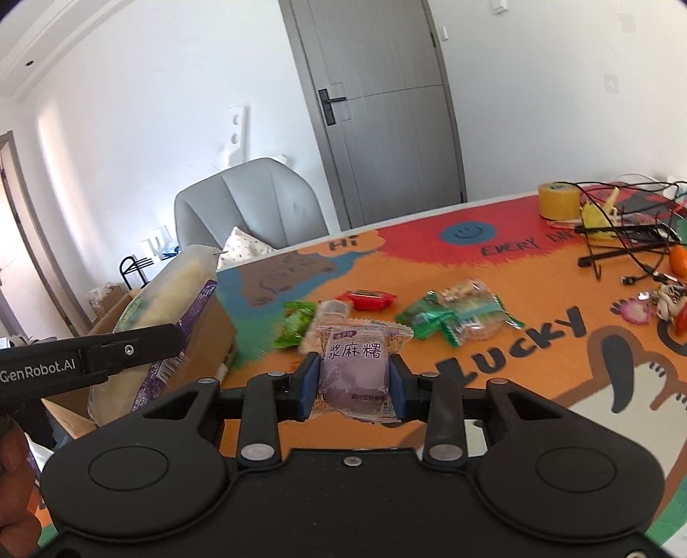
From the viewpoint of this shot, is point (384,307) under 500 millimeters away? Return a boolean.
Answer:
true
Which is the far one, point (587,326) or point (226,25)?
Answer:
point (226,25)
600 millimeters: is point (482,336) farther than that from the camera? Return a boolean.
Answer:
false
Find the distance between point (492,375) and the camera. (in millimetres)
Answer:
258
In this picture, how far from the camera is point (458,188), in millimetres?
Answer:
2019
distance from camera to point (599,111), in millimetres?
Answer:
607
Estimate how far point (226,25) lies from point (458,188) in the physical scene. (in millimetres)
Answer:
1866
